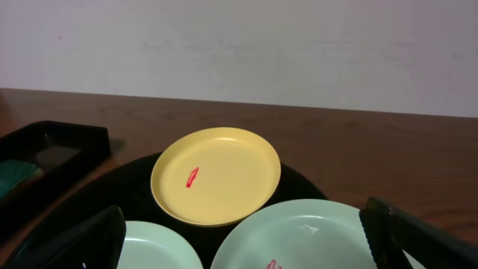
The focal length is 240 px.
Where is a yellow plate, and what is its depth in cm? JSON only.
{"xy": [215, 174], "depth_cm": 36.0}
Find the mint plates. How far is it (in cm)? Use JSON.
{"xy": [156, 250], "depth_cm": 26.4}
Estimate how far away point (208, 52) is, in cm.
59.7
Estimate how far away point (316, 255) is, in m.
0.249
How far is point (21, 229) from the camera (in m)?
0.305
